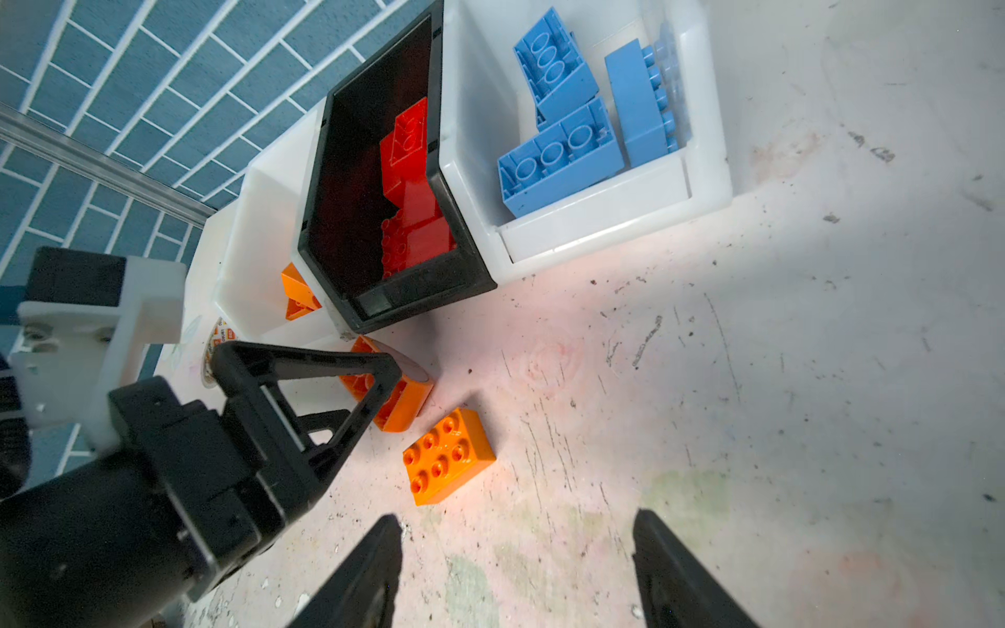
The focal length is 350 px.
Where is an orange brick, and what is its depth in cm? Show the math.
Position in the image: (448, 456)
Opposite edges: (410, 484), (483, 429)
Apparent size = √((483 - 410)² + (484 - 429)²) = 91 px
Real size ≈ 5.1 cm
Depth = focal length × real size / apparent size = 350 × 5.1 / 91 = 19.6 cm
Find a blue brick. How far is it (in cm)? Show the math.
Position in the image: (553, 64)
Opposite edges: (526, 79), (579, 51)
Apparent size = √((579 - 526)² + (79 - 51)²) = 60 px
Real size ≈ 3.6 cm
Depth = focal length × real size / apparent size = 350 × 3.6 / 60 = 21.0 cm
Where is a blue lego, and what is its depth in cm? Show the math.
Position in the image: (570, 158)
Opposite edges: (501, 186), (613, 131)
Apparent size = √((613 - 501)² + (186 - 131)²) = 125 px
Real size ≈ 6.6 cm
Depth = focal length × real size / apparent size = 350 × 6.6 / 125 = 18.5 cm
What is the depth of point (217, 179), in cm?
59.0
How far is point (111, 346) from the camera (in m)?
0.140
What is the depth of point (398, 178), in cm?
28.1
